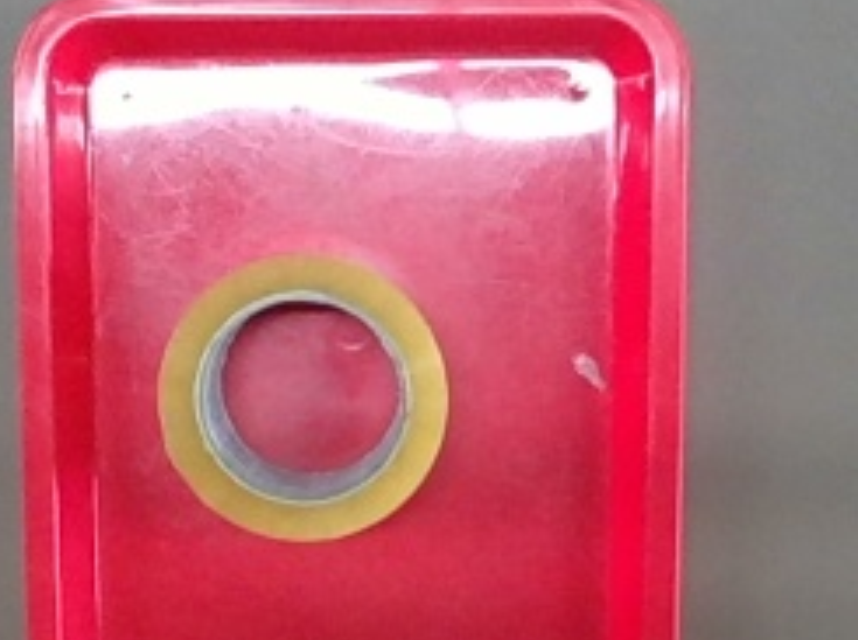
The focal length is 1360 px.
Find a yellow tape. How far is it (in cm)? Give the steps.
Location: (285, 505)
Endpoints: (159, 398), (446, 398)
Size in pixels = 446 - 159 = 287 px
Actual size ~ 11.1 cm
Distance = focal length * actual size / size in pixels = 1360 * 11.1 / 287 = 52.6 cm
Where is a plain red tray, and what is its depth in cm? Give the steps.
Location: (457, 138)
Endpoints: (26, 395), (681, 395)
Size in pixels = 681 - 26 = 655 px
Actual size ~ 26.3 cm
Distance = focal length * actual size / size in pixels = 1360 * 26.3 / 655 = 54.6 cm
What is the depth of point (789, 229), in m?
0.56
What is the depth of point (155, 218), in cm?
56.9
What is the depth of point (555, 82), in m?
0.56
